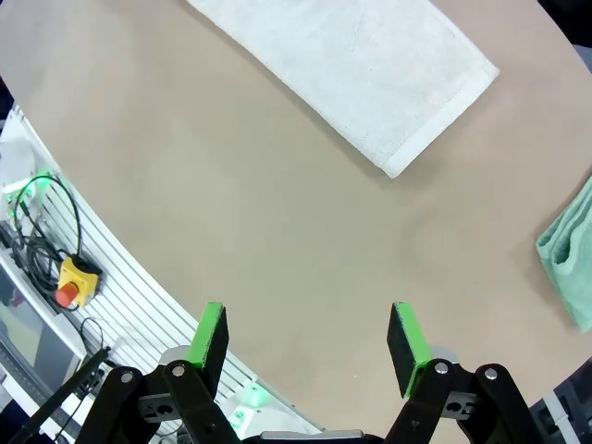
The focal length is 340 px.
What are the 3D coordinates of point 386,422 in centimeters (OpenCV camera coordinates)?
(13.1, 28.5, 42.8)

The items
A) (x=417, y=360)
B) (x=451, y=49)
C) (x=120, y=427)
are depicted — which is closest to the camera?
(x=120, y=427)

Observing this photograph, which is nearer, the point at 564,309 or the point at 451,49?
the point at 451,49

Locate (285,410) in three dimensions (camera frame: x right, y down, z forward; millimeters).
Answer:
(-25, 364, 610)

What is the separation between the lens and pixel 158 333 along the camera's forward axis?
0.62m

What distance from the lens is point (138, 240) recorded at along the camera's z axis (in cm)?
40.9

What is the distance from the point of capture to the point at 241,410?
61.3 centimetres

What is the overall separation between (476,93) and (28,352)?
43.71 inches

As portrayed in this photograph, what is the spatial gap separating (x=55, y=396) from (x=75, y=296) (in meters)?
0.21

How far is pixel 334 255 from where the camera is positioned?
37.1 cm

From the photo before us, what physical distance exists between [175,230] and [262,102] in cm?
18.7

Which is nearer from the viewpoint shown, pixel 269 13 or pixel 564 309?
pixel 269 13

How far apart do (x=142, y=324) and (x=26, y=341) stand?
41.7cm

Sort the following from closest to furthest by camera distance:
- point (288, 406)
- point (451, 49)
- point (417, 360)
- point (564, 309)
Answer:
point (417, 360), point (451, 49), point (564, 309), point (288, 406)

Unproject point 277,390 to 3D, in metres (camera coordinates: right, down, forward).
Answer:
(-0.028, 0.229, 0.439)

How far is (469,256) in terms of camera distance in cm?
34.5

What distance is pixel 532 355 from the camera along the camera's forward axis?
1.193ft

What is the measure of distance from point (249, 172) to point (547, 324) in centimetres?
43.1

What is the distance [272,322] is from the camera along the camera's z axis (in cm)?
40.8

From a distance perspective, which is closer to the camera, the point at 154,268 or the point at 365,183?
the point at 365,183

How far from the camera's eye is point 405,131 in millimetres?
322

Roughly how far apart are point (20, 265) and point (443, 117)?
927mm

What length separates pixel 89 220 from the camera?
58.3cm
